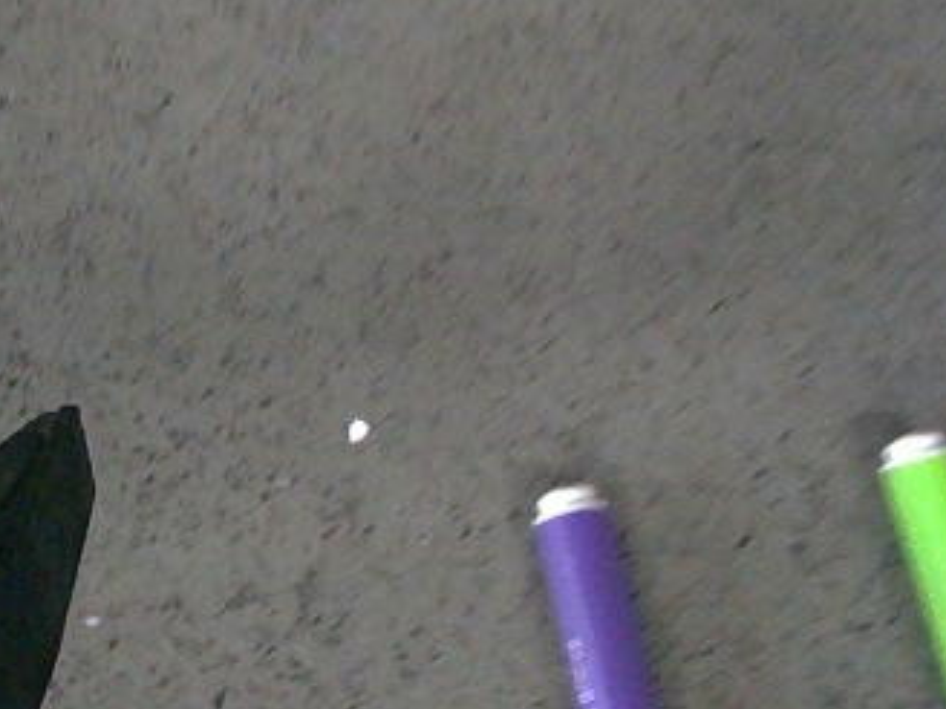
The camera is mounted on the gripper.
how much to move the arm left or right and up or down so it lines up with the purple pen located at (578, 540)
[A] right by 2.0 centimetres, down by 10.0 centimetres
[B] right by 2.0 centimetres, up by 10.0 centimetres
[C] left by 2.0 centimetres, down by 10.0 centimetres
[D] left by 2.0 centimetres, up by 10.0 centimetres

[A]

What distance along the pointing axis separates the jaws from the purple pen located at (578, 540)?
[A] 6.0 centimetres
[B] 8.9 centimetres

[B]

